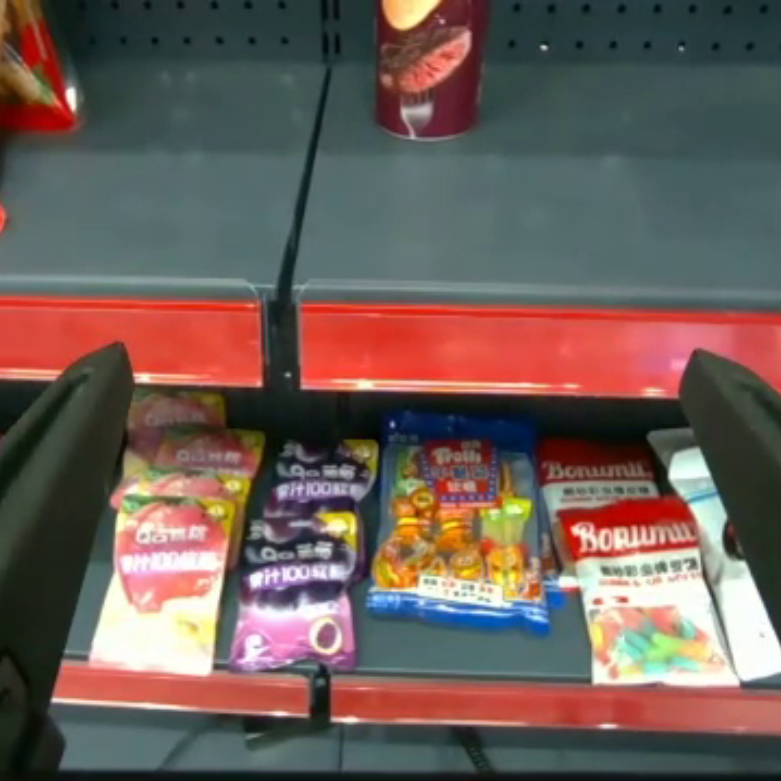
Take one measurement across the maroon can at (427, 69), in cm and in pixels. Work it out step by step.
Actual size ≈ 6.0 cm
Opposite edges: (377, 69), (481, 69)
Size in pixels = 481 − 377 = 104 px
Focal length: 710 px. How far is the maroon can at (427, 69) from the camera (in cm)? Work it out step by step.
Depth = focal length × actual size / size in pixels = 710 × 6.0 / 104 = 41.0 cm
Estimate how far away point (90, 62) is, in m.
0.528
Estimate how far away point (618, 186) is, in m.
0.383
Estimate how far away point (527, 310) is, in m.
0.306
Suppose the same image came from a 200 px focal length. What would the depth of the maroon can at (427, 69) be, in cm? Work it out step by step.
Depth = focal length × actual size / size in pixels = 200 × 6.0 / 104 = 11.5 cm
